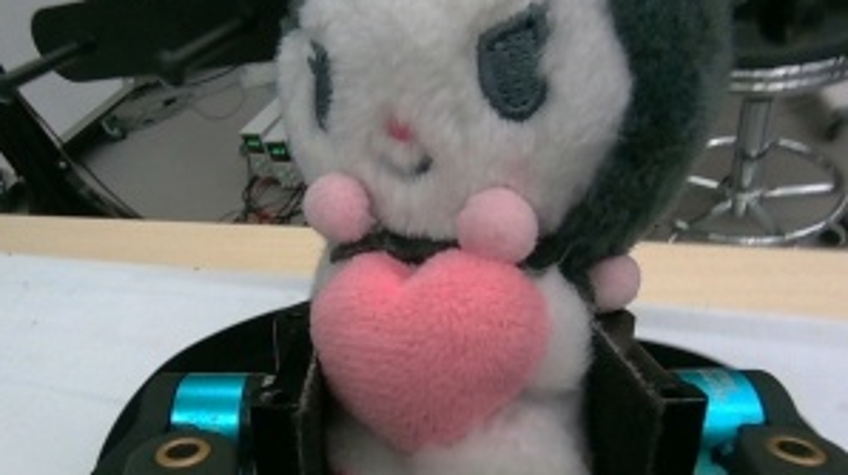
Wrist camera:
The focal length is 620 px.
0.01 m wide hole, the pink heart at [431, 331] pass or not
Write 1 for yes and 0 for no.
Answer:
0
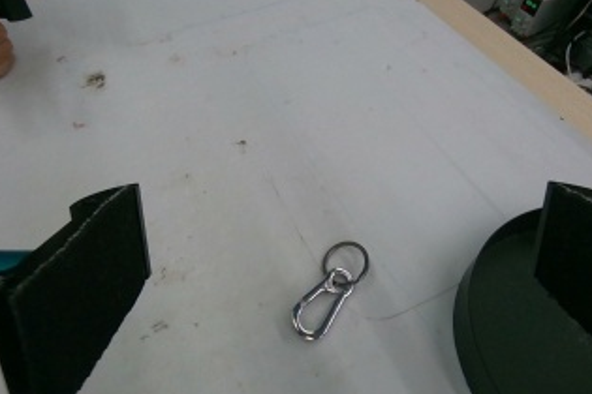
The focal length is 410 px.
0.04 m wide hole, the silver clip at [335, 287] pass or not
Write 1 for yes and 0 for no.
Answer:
1
